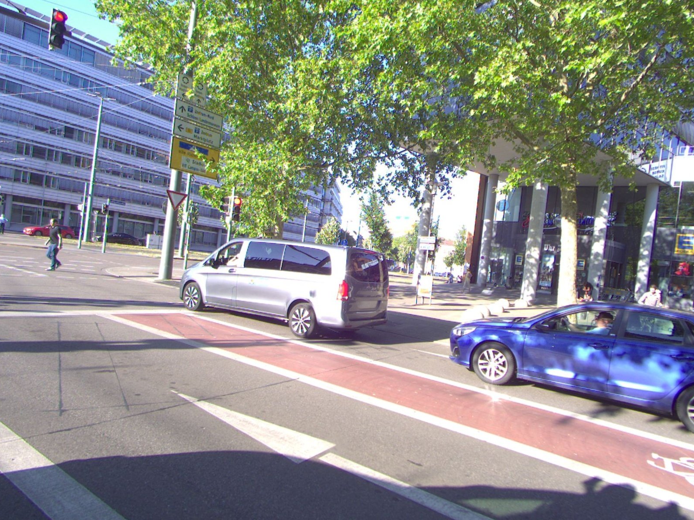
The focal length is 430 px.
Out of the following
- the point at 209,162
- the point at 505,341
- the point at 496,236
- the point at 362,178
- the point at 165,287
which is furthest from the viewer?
the point at 496,236

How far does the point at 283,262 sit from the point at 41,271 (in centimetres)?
1166

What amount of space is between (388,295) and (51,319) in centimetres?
618

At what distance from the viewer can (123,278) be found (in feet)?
56.2

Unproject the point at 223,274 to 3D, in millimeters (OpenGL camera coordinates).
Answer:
(-2777, -331, -9819)

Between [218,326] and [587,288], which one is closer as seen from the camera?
[218,326]

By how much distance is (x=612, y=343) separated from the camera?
5.58 meters

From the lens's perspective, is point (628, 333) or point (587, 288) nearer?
point (628, 333)

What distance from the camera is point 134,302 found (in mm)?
10831

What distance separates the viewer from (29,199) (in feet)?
185

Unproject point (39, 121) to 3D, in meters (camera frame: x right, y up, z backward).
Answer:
(-37.96, 16.48, -55.68)

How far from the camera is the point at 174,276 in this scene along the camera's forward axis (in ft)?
64.5

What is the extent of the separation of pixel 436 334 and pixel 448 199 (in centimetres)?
1478

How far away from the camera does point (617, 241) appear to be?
34.5 m

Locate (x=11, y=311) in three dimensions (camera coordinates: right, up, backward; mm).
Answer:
(-5937, -888, -7936)

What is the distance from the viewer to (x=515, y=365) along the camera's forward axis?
6.19 m

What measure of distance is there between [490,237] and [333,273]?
30989 mm

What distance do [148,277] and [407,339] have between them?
12452mm

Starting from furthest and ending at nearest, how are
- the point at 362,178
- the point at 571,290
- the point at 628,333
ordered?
the point at 362,178 → the point at 571,290 → the point at 628,333

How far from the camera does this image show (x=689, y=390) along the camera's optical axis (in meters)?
5.09

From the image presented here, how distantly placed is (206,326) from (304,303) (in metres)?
1.97

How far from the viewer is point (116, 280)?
51.9 feet

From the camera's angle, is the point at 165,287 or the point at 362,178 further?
the point at 362,178
